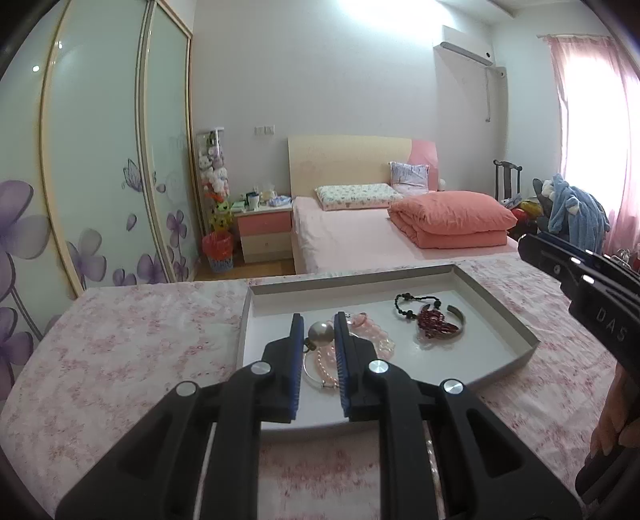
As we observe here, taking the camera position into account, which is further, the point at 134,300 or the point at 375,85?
the point at 375,85

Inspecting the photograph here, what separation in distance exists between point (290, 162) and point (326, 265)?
1306 mm

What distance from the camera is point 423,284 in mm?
360

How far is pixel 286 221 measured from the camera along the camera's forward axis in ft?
6.359

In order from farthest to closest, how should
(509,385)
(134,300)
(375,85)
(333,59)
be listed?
(375,85)
(333,59)
(134,300)
(509,385)

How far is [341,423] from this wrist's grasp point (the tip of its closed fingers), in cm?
8.8

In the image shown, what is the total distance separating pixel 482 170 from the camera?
2.360 meters

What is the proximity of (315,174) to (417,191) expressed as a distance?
92.9cm

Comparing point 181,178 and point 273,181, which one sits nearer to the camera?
point 181,178

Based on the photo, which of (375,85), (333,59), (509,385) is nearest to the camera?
(509,385)

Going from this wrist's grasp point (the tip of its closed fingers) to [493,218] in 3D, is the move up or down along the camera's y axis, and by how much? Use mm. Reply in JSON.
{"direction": "up", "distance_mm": 278}

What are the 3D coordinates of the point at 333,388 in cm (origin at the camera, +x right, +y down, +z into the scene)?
(1.4, 12.3, 21.6)

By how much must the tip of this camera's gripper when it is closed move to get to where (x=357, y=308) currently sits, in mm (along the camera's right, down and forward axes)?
(52, 30, 197)

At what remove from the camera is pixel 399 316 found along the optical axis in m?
0.309

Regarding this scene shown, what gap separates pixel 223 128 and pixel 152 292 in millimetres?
1916

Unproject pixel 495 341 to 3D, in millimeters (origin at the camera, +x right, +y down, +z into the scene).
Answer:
(226, 104, 243)

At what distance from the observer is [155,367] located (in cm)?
22.5

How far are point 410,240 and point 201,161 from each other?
171.0 centimetres

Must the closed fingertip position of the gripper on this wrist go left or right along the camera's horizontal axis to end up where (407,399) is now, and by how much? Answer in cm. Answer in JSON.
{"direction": "right", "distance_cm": 2.5}

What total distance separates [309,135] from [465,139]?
1.768m

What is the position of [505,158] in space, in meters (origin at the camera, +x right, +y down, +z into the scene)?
(2.344, -1.291, 2.239)

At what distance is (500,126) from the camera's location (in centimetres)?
212.2

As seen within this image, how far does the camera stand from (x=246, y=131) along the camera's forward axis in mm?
1894

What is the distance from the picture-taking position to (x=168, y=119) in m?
1.336

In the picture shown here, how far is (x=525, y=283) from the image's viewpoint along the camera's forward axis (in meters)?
0.352

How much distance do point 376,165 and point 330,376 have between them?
2.211 metres

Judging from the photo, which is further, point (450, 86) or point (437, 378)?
point (450, 86)
